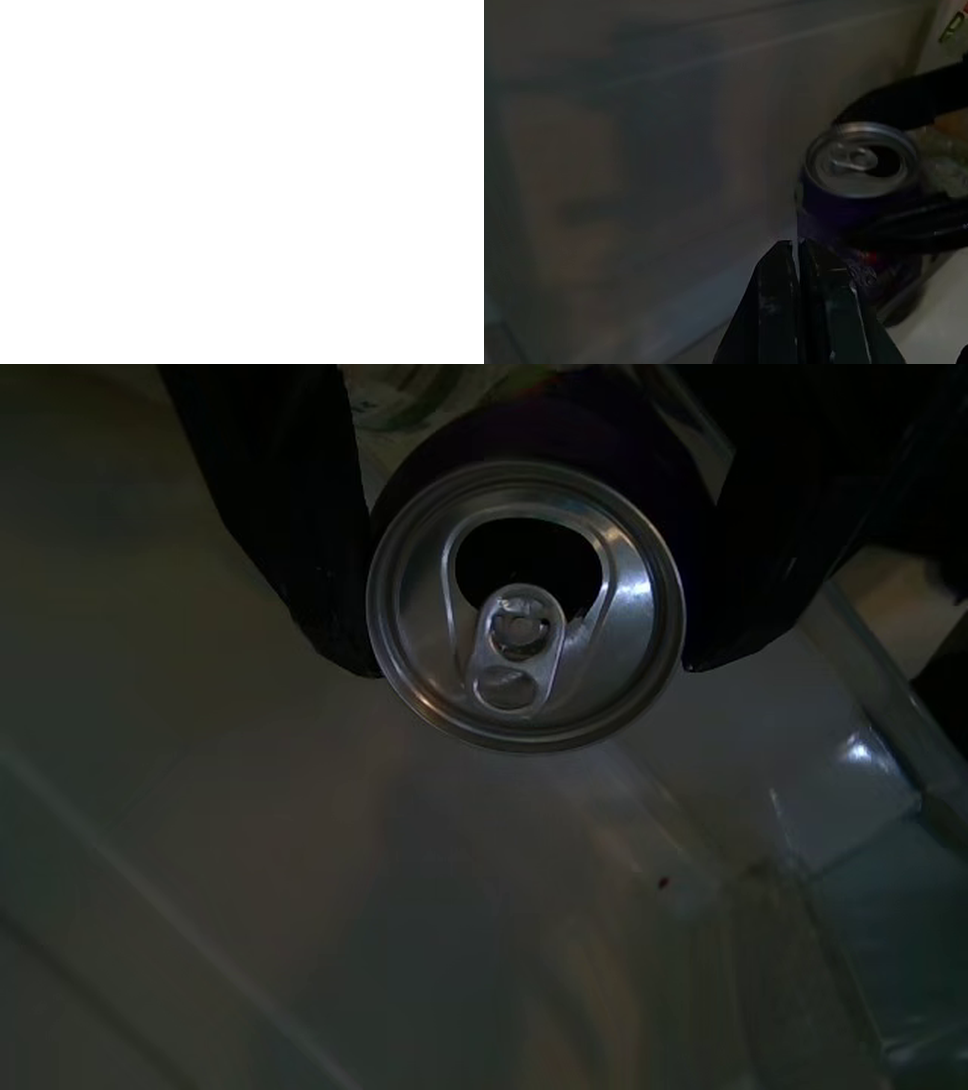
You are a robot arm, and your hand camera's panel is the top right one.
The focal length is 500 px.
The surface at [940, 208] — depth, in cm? 17.1 cm
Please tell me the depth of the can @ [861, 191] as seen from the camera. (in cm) 18.7 cm
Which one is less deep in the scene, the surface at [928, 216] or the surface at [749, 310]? The surface at [749, 310]
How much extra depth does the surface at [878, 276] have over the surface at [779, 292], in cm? 11.0 cm
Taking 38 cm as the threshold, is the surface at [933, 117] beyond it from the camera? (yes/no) No
